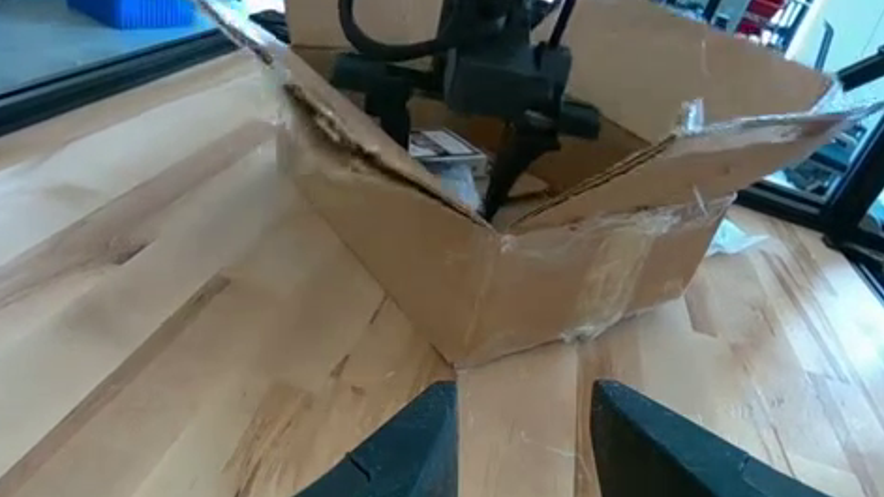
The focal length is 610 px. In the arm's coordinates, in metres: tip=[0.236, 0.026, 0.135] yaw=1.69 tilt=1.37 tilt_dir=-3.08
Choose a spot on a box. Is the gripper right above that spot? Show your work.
Box: pixel (490, 284)
Where the gripper would land: below the picture
Offset right in the picture ≈ 0.014 m
Offset up in the picture ≈ 0.171 m
Picture right, in the arm's axes = (cos(yaw), sin(yaw)) = (cos(1.69), sin(1.69)) = (-0.119, 0.993)
Picture up, in the arm's axes = (-sin(yaw), cos(yaw)) = (-0.993, -0.119)
Move = offset right × picture right + offset up × picture up = 0.014 × (-0.119, 0.993) + 0.171 × (-0.993, -0.119) = (-0.171, -0.006) m
New position = tip + move = (0.236, 0.026) + (-0.171, -0.006) = (0.065, 0.020) m
Distance to move = √((-0.171)² + (-0.006)²) = 0.171 m
Lined up (within 0.02 m)? 0.171 ≥ 0.02, so no
